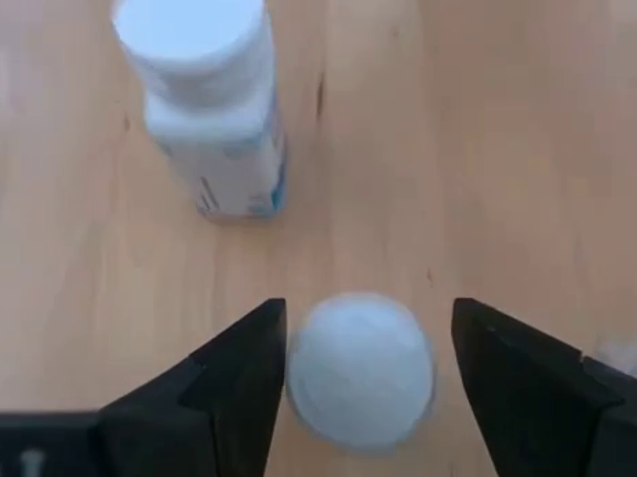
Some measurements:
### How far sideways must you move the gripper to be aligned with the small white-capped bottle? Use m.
Left 0.004 m.

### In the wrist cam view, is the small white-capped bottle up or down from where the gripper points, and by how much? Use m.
Down 0.002 m.

